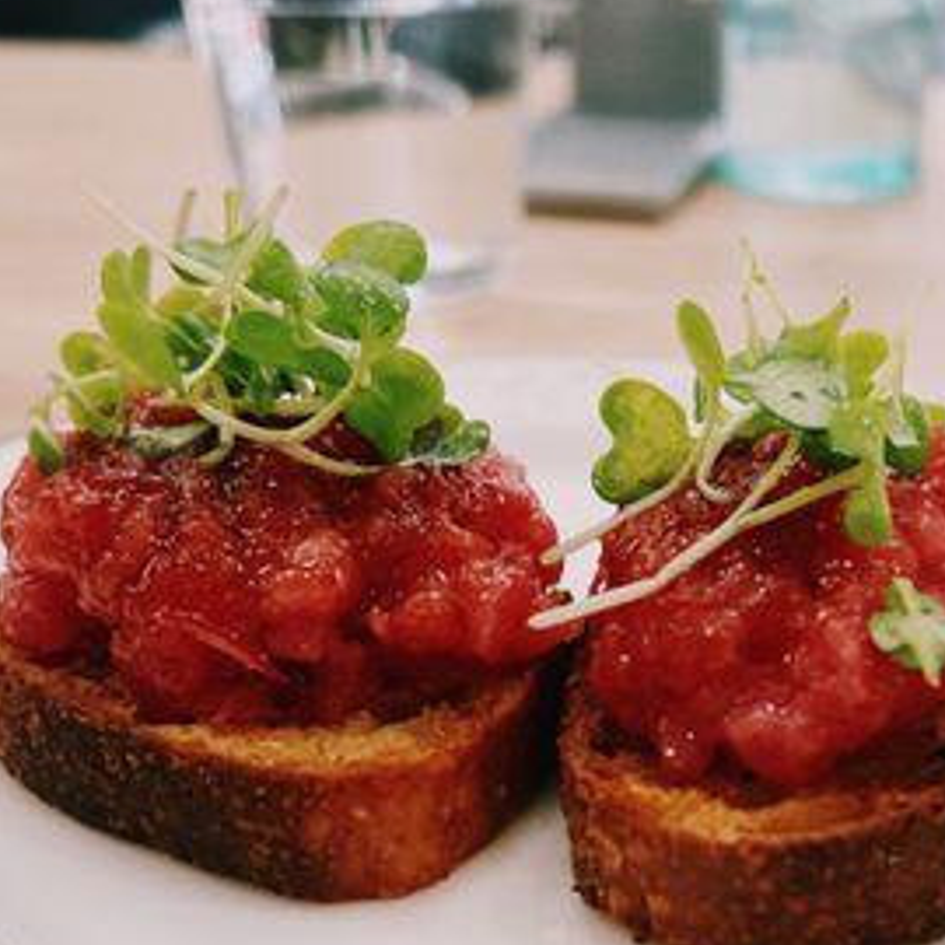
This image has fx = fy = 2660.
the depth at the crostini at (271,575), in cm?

roughly 32.6 cm

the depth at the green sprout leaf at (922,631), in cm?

roughly 30.6 cm

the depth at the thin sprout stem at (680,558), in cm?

roughly 31.9 cm

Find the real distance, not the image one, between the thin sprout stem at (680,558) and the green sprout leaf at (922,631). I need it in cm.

roughly 3.2 cm

